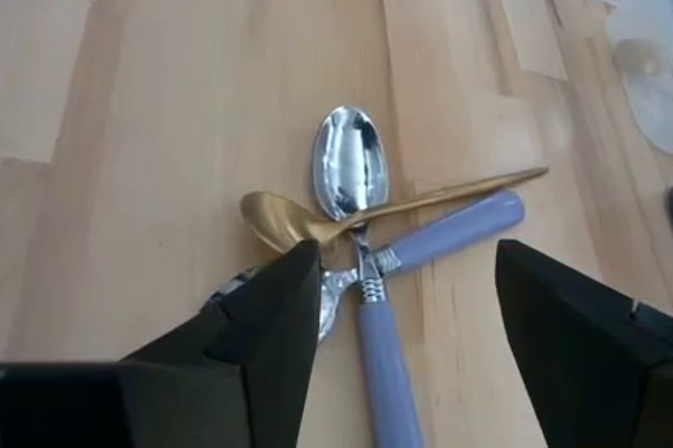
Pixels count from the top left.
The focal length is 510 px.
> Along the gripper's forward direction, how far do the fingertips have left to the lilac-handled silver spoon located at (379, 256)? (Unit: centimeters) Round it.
8
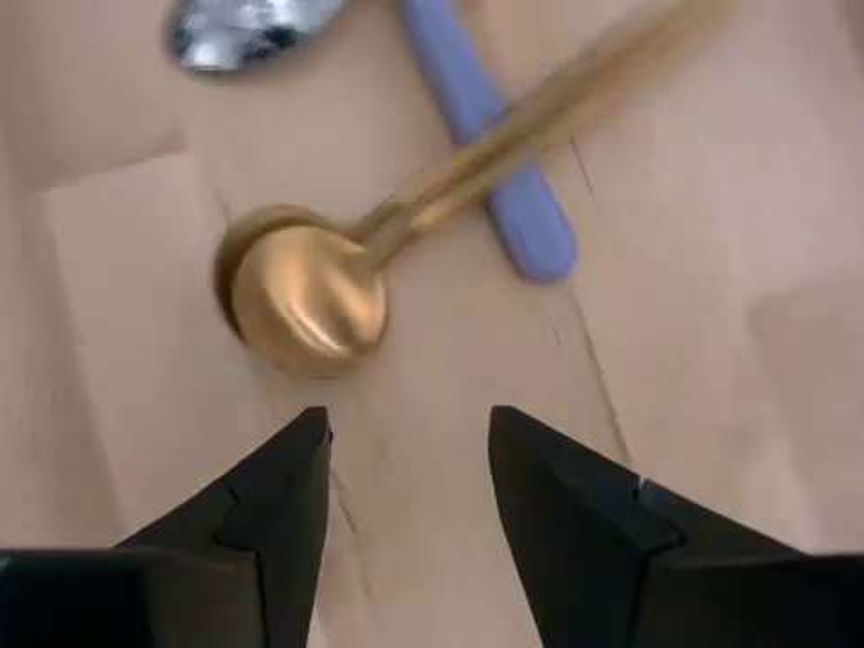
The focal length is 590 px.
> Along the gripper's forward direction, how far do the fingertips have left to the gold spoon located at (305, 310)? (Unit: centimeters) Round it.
3
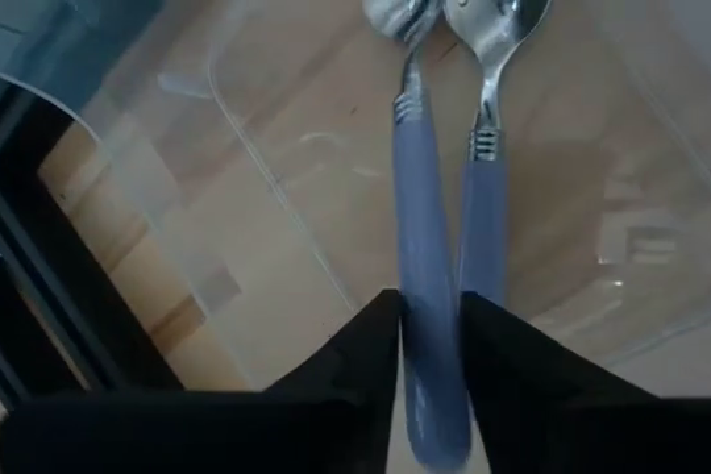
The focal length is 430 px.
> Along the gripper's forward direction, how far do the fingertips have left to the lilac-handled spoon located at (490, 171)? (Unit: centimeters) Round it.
3
